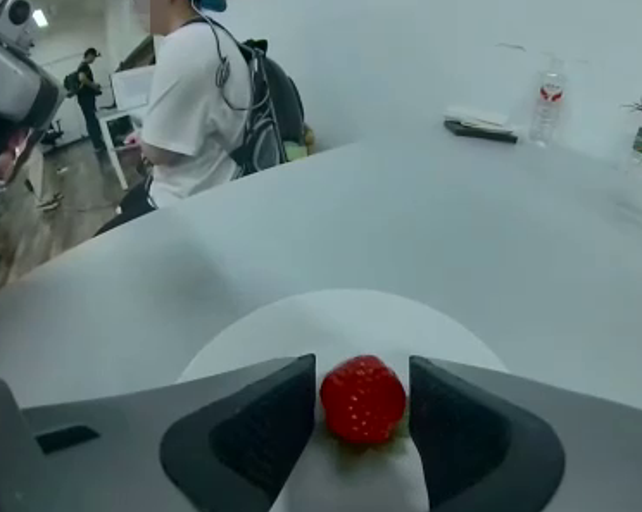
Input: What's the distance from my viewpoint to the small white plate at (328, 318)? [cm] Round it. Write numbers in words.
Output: fourteen centimetres
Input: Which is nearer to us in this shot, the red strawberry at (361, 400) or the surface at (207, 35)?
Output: the red strawberry at (361, 400)
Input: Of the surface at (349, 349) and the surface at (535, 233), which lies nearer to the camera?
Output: the surface at (349, 349)
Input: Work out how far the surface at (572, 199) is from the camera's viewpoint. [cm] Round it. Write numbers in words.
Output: twenty-four centimetres
